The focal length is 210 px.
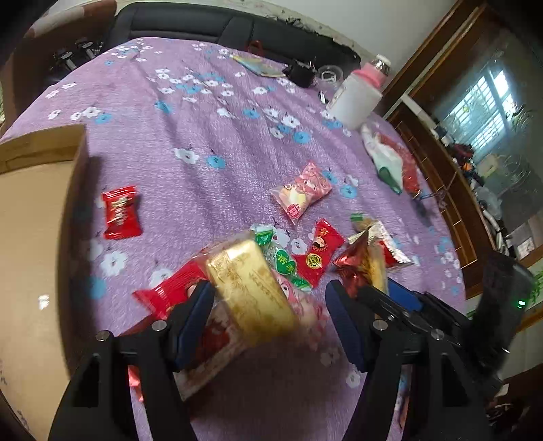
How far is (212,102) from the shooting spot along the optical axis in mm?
243

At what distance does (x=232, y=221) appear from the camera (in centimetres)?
17.5

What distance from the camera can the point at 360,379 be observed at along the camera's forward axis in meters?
0.146

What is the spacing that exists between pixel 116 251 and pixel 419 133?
1.415 m

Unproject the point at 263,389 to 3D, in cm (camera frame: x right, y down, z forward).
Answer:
(-0.5, 11.6, 11.8)

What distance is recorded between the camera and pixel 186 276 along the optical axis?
0.122m

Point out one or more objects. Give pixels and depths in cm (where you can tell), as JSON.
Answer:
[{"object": "purple flowered cloth", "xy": [210, 129], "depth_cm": 21.5}, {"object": "open cardboard box", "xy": [31, 237]}, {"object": "yellow biscuit pack", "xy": [251, 292], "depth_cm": 12.1}, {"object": "loose red candy", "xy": [120, 210], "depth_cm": 12.6}]

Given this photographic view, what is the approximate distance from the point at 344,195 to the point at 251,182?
127 mm

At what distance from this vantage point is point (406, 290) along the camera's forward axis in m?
0.175

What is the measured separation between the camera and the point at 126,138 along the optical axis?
0.166 metres

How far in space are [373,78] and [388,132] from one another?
0.620 feet

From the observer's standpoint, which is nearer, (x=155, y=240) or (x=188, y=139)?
(x=155, y=240)

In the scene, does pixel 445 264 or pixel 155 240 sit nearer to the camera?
pixel 155 240

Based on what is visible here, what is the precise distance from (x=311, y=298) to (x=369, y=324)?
8.5 centimetres

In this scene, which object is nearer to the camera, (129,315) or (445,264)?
(129,315)

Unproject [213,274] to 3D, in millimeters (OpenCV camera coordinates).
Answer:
(-33, 27, 118)

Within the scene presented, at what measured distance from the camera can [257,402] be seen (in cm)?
11.1

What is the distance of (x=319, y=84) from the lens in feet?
1.495
